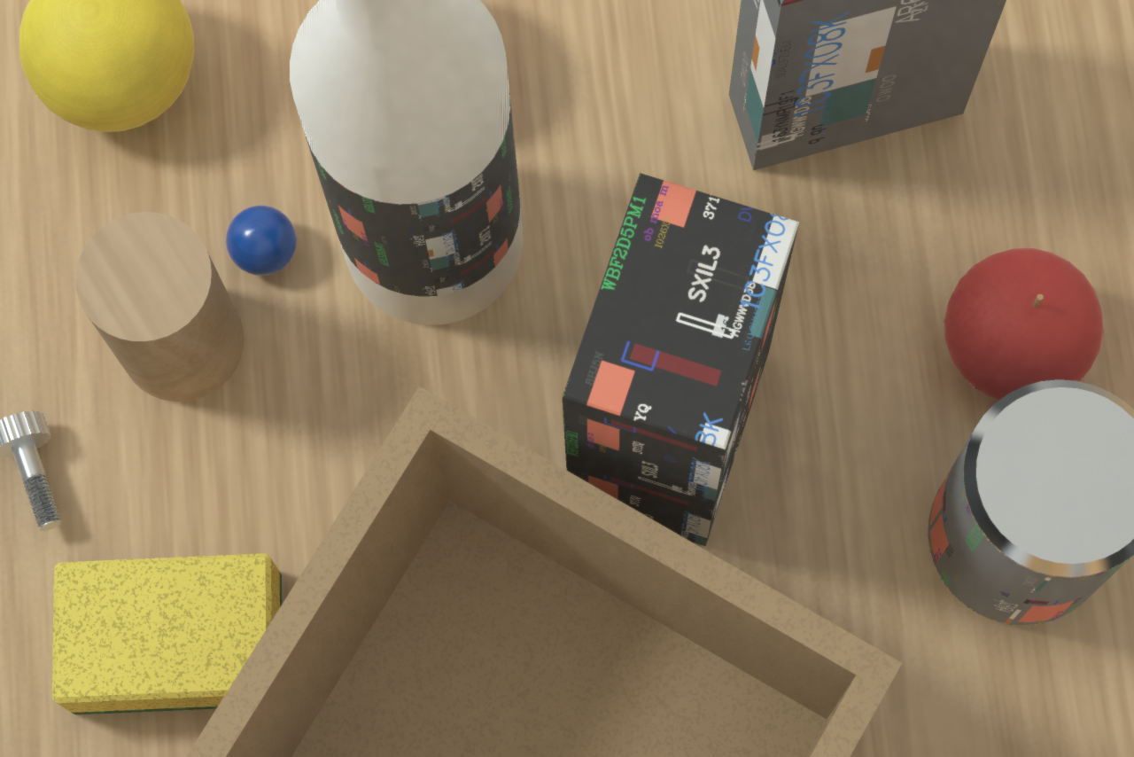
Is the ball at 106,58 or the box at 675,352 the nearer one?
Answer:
box
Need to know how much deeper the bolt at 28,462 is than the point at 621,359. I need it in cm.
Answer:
14.7
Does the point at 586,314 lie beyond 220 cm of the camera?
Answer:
no
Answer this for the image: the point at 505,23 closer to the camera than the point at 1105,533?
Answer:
no
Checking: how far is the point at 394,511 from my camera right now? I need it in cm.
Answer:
90.4
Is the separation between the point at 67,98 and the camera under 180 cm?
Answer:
yes
